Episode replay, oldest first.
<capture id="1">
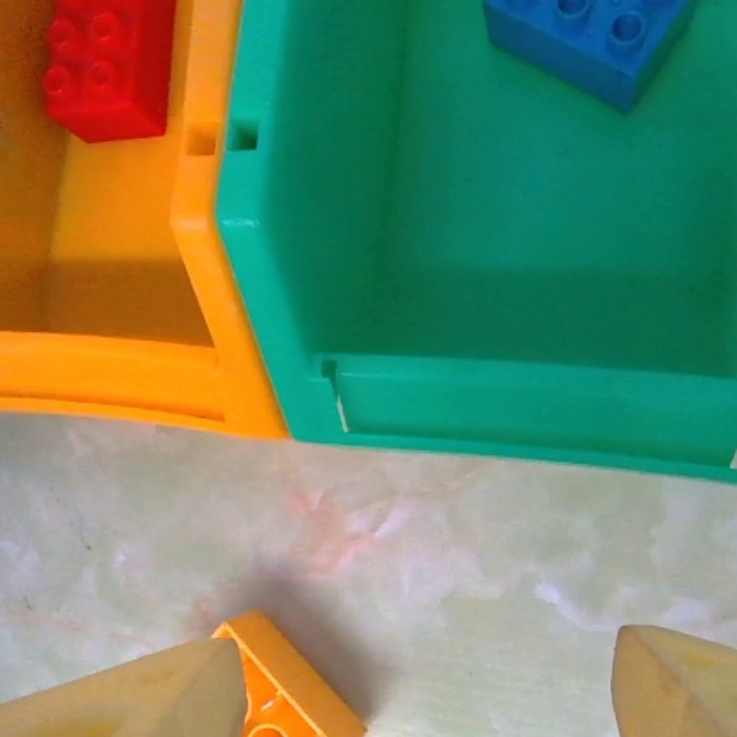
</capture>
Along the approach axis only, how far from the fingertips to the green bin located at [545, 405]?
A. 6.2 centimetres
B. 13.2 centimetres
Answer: A. 6.2 centimetres
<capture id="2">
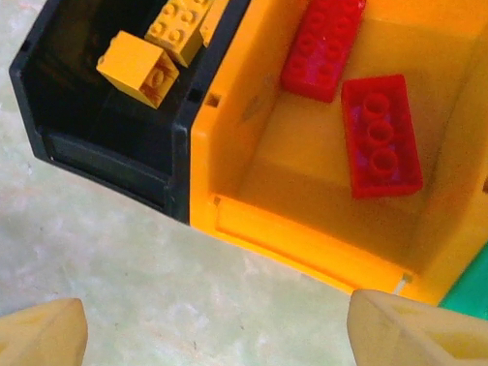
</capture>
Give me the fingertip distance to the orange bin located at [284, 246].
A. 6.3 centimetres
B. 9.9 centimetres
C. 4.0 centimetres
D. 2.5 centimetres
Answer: B. 9.9 centimetres
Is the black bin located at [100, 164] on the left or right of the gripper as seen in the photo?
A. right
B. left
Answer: B. left
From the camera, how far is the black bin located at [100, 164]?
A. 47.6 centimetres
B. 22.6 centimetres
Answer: B. 22.6 centimetres
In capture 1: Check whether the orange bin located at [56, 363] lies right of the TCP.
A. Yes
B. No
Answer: B. No
